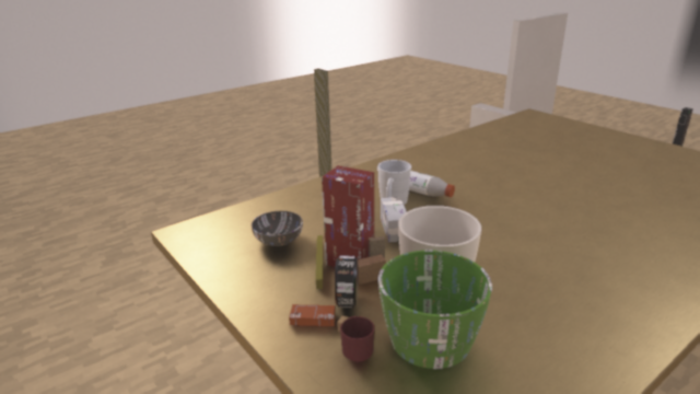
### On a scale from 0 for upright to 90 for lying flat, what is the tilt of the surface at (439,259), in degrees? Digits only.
5

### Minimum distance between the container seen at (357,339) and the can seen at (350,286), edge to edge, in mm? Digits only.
48

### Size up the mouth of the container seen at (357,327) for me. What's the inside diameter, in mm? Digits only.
48

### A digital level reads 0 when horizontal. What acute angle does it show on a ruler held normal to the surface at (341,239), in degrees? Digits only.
0

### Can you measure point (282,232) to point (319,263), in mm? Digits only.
167

